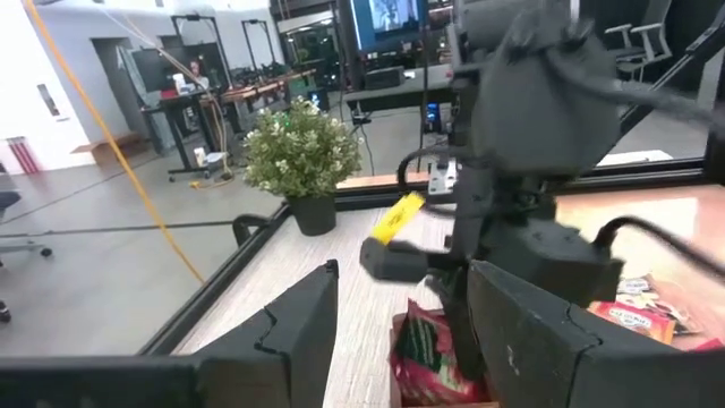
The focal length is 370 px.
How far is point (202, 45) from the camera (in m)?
4.227
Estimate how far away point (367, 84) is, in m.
1.186
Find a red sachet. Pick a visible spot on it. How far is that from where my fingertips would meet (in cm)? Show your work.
Where the fingertips would meet: pixel (399, 271), depth ≈ 11.0 cm
Red sachet: pixel (425, 345), depth ≈ 26.7 cm
Forward = object depth − fingertip depth = 26.7 − 11.0 = 15.7 cm
Right of the fingertips ≈ 3.4 cm
Down from the fingertips ≈ 8.1 cm
Total distance = √(forward² + right² + down²) = √(15.7² + 3.4² + 8.1²) = 18.0 cm
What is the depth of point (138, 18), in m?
4.379
